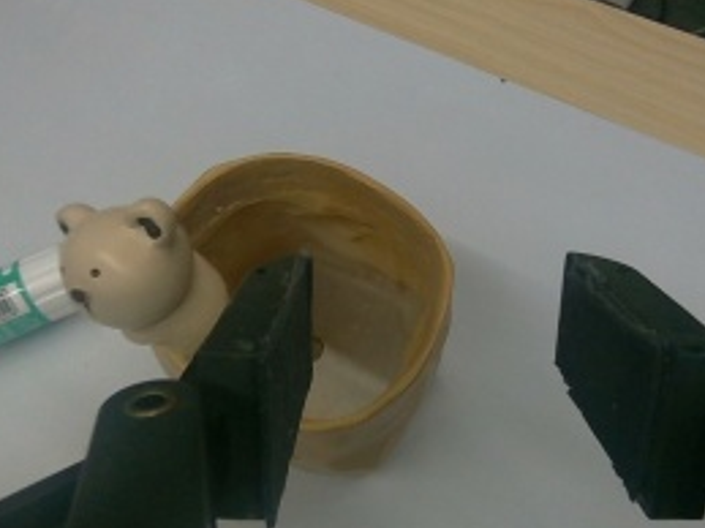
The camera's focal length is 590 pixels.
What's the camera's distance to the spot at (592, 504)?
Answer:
178mm
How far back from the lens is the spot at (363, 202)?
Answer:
155mm
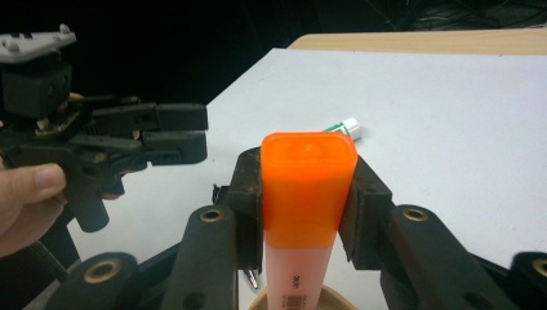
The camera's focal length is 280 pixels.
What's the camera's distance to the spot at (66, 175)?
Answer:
182mm
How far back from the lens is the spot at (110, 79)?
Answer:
1020mm
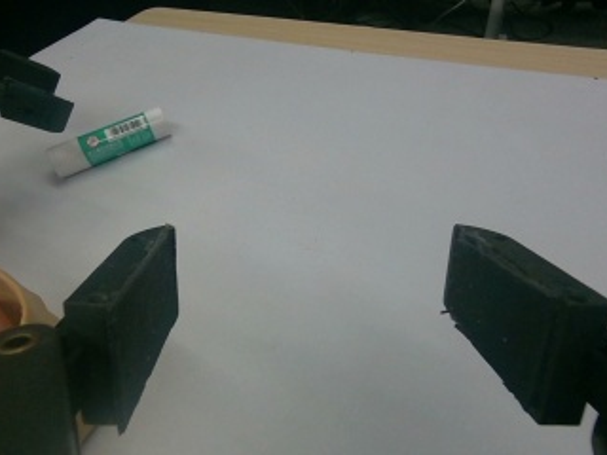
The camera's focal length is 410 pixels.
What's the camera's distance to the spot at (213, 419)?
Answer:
187mm
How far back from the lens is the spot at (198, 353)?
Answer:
210mm
